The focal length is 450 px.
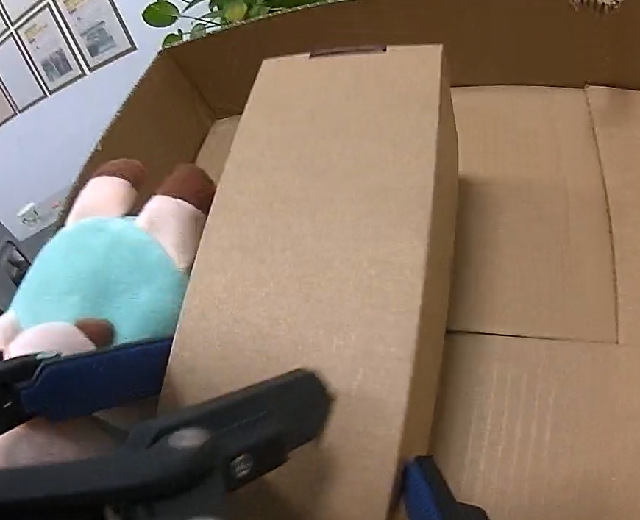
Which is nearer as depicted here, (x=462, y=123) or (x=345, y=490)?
(x=345, y=490)

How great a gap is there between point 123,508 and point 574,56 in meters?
0.281

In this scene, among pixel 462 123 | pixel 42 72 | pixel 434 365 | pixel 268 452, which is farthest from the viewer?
pixel 42 72

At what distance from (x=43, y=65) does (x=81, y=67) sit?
6.91 inches

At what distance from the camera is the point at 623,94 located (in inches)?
8.28

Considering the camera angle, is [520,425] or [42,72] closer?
[520,425]

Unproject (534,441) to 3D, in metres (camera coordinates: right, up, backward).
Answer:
(0.080, -0.064, -0.143)

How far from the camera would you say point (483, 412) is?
0.155m

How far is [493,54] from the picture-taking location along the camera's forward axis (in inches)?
9.03

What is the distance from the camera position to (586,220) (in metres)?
0.182

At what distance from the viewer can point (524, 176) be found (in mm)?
206

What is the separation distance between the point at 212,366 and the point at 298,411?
40 millimetres

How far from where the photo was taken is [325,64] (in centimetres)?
16.5

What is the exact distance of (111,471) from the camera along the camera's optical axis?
0.063m

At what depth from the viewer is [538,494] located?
0.132 m

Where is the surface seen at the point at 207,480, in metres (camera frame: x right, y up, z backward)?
(-0.020, -0.038, -0.070)

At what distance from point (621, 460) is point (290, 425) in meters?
0.126

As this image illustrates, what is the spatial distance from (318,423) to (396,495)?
29mm

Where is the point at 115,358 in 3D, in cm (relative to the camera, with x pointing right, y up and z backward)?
(-6.4, -2.9, -12.8)

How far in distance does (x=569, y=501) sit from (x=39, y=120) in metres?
1.804

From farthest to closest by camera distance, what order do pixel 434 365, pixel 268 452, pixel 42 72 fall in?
pixel 42 72, pixel 434 365, pixel 268 452

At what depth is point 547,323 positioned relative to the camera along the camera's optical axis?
0.540ft

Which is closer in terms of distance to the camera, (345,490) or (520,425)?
(345,490)
